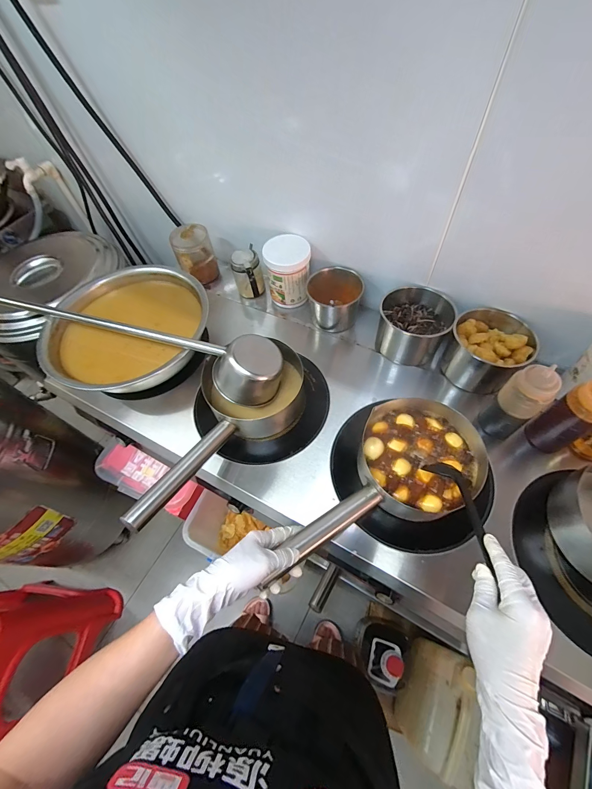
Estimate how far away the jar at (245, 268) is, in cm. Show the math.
Endpoints: (240, 250), (255, 298)
Real size ≈ 13.9 cm
Size in pixels = √((255 - 240)² + (298 - 250)²) = 50 px
Focal length ≈ 320 px
Depth = focal length × real size / size in pixels = 320 × 13.9 / 50 = 89.0 cm
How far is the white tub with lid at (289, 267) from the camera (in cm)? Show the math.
Endpoints: (286, 234), (286, 309)
Real size ≈ 19.2 cm
Size in pixels = 309 - 234 = 75 px
Depth = focal length × real size / size in pixels = 320 × 19.2 / 75 = 81.9 cm
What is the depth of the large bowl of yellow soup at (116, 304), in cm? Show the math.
Endpoints: (42, 329), (206, 329)
Real size ≈ 38.7 cm
Size in pixels = 206 - 42 = 164 px
Depth = focal length × real size / size in pixels = 320 × 38.7 / 164 = 75.5 cm
